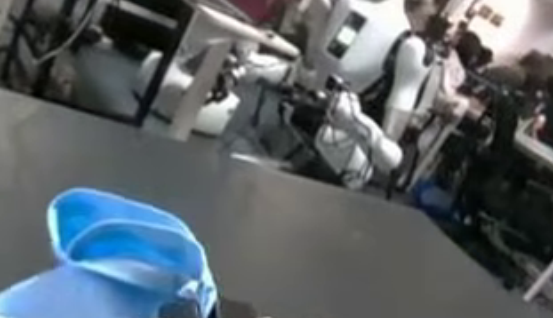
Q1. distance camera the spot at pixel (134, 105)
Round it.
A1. 3.1 meters

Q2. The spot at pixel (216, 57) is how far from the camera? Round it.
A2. 1.8 meters

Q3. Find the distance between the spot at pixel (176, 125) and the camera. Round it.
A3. 1.9 meters

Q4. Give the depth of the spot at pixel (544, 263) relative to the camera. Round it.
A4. 3.7 meters

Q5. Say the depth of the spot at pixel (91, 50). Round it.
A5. 3.5 meters

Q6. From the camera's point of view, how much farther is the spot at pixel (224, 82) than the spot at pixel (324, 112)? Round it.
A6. 0.4 meters

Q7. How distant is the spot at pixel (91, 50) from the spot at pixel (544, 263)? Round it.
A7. 3.0 meters

